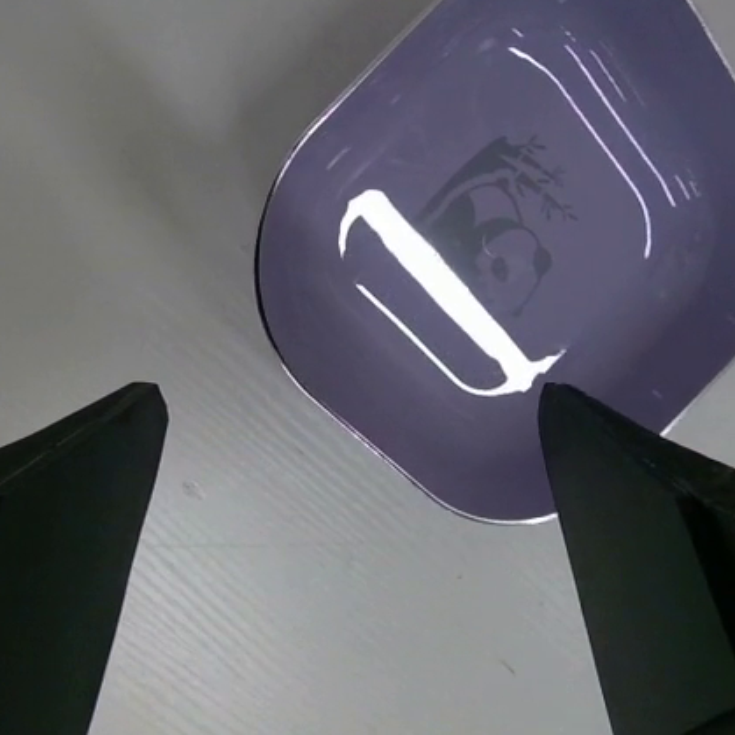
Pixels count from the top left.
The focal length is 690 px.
Can you tell me the distance from the gripper's fingers to the purple plate at (539, 199)? A rough figure will do. Reply in plain English. Answer: Close to 101 millimetres.
